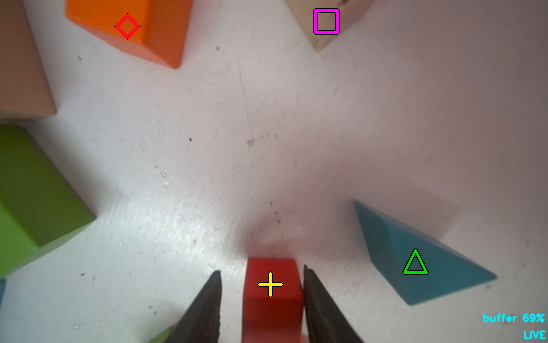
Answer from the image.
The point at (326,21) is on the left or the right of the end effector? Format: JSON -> {"result": "right"}
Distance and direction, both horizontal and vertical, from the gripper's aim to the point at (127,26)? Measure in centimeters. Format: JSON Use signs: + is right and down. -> {"right_cm": -5.3, "down_cm": -10.1}
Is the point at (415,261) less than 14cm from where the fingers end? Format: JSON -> {"result": true}
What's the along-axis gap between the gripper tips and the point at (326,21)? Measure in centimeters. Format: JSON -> {"result_cm": 3.0}
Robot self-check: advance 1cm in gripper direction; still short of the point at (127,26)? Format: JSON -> {"result": true}
